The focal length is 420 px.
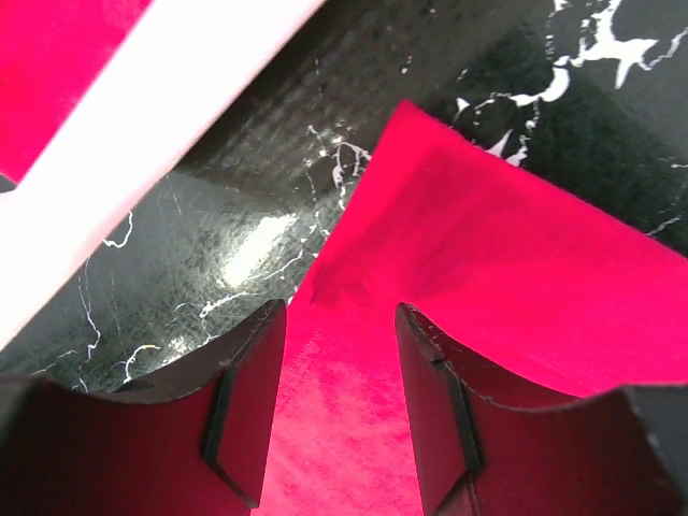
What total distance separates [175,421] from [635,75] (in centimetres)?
15.1

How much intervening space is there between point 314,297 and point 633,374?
11.8 centimetres

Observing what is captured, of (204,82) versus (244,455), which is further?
(244,455)

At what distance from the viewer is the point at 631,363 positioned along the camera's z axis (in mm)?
143

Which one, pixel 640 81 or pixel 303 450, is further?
pixel 303 450

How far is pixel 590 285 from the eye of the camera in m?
0.137

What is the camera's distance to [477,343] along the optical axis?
15.3 centimetres

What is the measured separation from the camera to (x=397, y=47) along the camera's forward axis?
13.8 centimetres

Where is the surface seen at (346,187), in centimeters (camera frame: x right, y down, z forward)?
(0.0, -2.7, 15.5)

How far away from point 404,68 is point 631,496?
133 mm

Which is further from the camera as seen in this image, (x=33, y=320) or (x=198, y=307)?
(x=33, y=320)

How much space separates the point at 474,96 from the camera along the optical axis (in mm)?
136

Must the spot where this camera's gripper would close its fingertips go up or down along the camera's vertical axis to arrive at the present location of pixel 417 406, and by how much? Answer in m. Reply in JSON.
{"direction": "down", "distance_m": 0.021}

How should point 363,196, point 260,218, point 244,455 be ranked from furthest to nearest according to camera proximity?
1. point 260,218
2. point 363,196
3. point 244,455

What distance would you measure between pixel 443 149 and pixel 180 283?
0.125 m

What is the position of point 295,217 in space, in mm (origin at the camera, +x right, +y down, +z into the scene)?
(-20, -17, 163)

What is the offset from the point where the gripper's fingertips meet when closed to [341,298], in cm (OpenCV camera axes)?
(0.0, -0.5, 1.0)

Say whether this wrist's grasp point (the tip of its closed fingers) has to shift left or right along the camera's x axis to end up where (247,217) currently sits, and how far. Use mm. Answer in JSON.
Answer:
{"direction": "left", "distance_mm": 37}

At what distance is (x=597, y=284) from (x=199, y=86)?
136 millimetres

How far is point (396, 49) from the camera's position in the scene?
0.138 m

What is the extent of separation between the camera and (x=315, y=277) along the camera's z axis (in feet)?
0.544

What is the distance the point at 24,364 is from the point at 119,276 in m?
0.091

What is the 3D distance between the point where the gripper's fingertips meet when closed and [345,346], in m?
0.030

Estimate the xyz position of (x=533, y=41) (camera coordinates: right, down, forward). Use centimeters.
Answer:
(5.8, -6.8, 12.8)

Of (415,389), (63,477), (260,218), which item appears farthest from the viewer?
(260,218)

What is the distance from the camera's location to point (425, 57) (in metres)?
0.137

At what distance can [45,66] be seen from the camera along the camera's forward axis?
0.402ft
